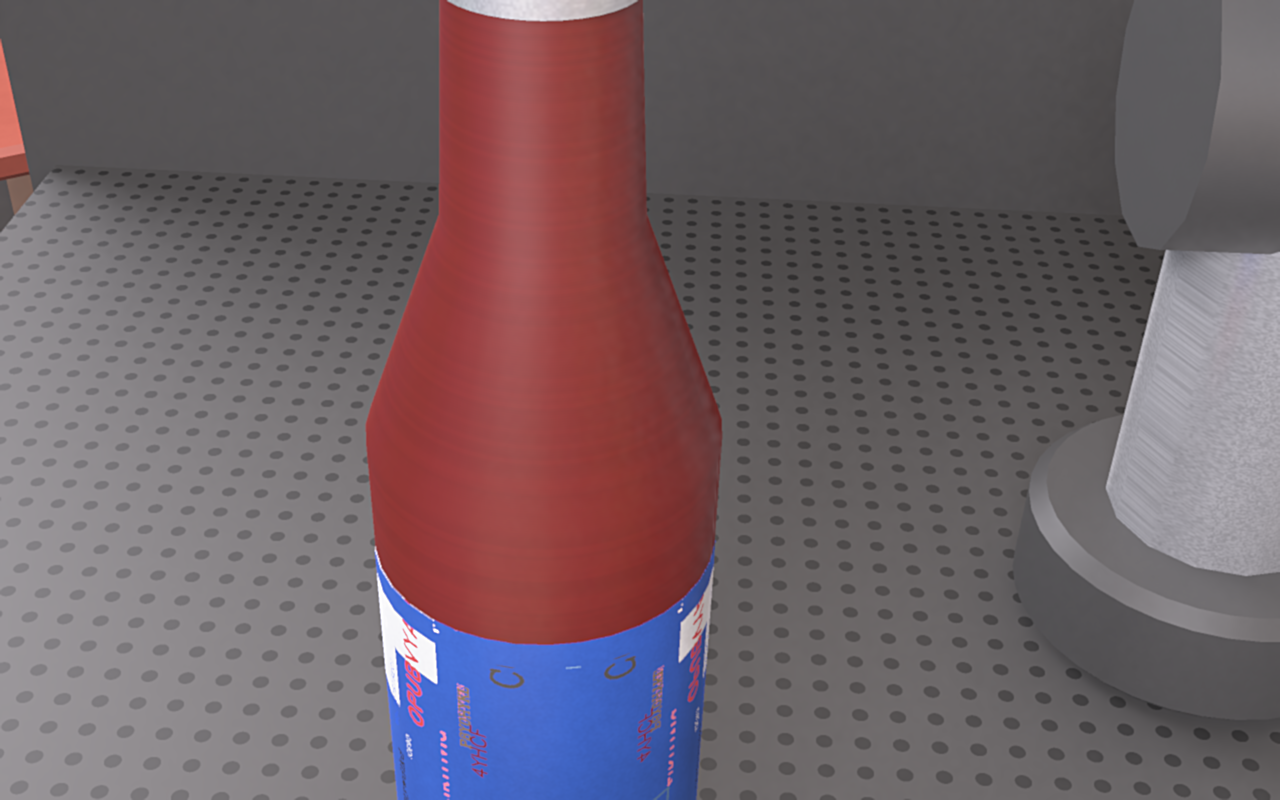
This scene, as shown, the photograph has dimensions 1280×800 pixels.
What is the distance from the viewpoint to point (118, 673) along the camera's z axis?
15.74 inches

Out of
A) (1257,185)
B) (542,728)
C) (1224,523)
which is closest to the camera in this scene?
(542,728)

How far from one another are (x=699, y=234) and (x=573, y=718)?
1.200 feet

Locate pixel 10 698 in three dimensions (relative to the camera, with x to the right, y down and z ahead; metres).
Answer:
(-0.160, 0.076, 0.392)

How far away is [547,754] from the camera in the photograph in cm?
26.3

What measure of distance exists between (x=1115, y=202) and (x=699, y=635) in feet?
1.36

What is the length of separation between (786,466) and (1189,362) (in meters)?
0.14

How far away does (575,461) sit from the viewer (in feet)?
0.77

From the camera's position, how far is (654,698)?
266 millimetres

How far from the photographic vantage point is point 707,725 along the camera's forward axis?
39.1 centimetres

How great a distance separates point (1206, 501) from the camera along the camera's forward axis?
0.38 m

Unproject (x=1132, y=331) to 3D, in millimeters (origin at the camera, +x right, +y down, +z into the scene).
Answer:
(177, -25, 553)

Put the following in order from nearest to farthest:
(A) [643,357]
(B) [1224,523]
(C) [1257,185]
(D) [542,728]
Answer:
(A) [643,357]
(D) [542,728]
(C) [1257,185]
(B) [1224,523]

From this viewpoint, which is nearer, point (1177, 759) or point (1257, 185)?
point (1257, 185)

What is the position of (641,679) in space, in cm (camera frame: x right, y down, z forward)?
(0.0, 4.7, 26.1)

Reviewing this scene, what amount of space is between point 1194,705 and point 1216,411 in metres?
0.08

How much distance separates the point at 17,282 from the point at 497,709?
1.228ft

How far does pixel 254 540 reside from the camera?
445 mm

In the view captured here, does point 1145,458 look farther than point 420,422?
Yes

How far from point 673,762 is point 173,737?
15.9cm

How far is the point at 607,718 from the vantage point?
10.30 inches

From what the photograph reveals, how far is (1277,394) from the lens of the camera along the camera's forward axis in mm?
361
